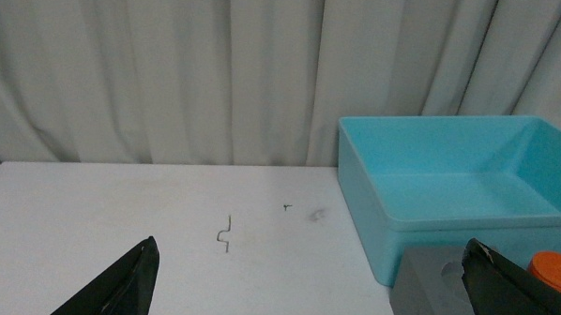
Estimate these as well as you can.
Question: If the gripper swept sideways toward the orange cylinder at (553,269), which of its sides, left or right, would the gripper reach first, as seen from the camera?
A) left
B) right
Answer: A

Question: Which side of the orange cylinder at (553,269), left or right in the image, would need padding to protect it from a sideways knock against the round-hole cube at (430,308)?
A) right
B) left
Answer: B

